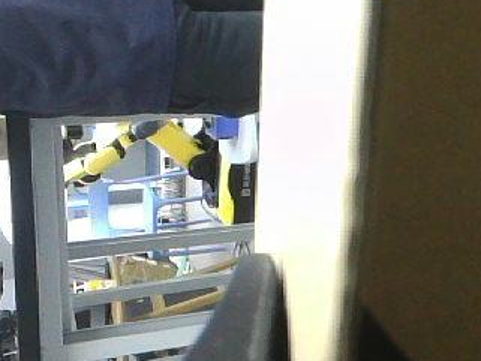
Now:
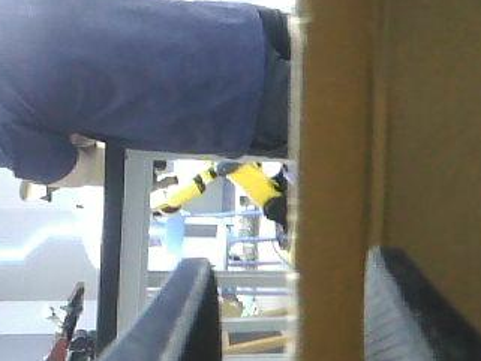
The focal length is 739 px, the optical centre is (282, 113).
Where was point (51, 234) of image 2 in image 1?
out of view
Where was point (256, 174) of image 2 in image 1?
[178, 133]
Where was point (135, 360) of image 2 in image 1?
on the gripper
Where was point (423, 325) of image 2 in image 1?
on the gripper
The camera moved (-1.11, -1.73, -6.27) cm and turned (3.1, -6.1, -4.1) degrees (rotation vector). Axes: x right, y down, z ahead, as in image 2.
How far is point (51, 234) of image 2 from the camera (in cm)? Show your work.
In image 1: out of view, so can't triangulate
Depth by eye ≈ 550.3 cm
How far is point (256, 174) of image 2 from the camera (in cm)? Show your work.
In image 1: (178, 133)
Lens distortion: small
Without the rotation = (178, 133) rotated by (-3.1, 6.1, 4.1) degrees = (255, 168)
Parallax in y = 168 - 174 = -6 px, too small to triangulate
Depth by eye ≈ 467.5 cm
